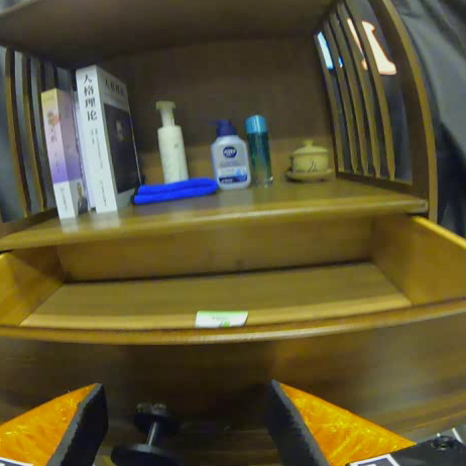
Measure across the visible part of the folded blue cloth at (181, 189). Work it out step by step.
True size ≈ 13.5 cm
Edges: (132, 196), (218, 185)
Apparent size = sqrt((218 - 132)^2 + (196 - 185)^2) = 87 px
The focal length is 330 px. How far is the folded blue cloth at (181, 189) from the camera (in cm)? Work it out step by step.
Distance from the camera = focal length * true size / apparent size = 330 * 13.5 / 87 = 51.2 cm
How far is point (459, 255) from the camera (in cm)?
20.7
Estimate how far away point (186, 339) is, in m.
0.133
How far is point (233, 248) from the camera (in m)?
0.455
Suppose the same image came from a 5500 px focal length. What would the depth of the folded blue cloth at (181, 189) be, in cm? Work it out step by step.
Distance from the camera = focal length * true size / apparent size = 5500 * 13.5 / 87 = 853.4 cm
